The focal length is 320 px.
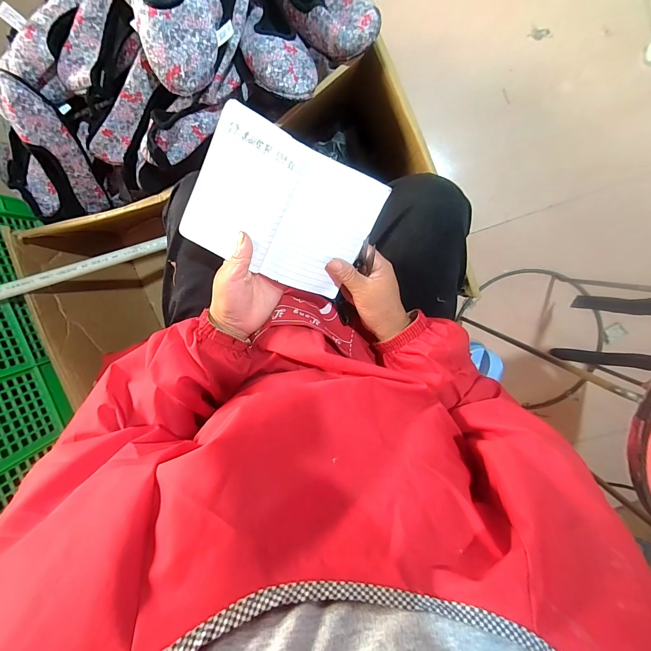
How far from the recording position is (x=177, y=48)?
39.2 cm

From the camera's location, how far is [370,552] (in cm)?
20.3

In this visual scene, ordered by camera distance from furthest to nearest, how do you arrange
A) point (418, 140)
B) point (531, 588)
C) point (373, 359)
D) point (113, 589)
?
point (418, 140) → point (373, 359) → point (531, 588) → point (113, 589)

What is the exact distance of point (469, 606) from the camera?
7.51 inches

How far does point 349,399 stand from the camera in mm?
323

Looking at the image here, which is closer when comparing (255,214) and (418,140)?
(255,214)

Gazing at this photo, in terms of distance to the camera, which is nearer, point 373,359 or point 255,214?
point 255,214

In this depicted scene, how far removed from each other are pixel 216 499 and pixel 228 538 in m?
0.022

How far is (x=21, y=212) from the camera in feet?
2.102

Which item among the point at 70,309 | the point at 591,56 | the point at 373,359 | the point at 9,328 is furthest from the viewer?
the point at 591,56

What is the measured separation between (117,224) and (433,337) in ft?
1.926

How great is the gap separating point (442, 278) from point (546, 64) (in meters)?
0.720

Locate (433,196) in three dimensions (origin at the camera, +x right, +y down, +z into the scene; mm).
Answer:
(135, -164, 401)

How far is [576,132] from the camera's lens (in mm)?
754

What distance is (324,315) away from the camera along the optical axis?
1.492 ft

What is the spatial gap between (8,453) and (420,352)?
67.4 cm

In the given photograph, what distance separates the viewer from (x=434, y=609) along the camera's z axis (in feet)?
0.614

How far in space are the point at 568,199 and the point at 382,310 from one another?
0.718m

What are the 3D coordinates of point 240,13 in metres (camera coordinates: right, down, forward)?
(-0.129, -0.471, 0.450)

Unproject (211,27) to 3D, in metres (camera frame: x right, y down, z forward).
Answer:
(-0.156, -0.408, 0.406)

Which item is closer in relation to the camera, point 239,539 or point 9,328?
point 239,539

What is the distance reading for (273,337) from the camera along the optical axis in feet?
1.284

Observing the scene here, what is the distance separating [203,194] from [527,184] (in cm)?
77.6
